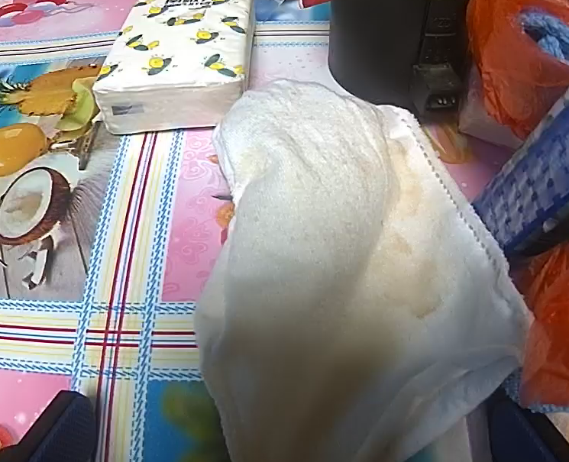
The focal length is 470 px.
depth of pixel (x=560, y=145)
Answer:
about 7.9 cm
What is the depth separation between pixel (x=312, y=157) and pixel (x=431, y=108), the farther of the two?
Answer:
about 4.5 cm
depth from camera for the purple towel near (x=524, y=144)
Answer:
I'd need a view that shows the purple towel, and this one doesn't.
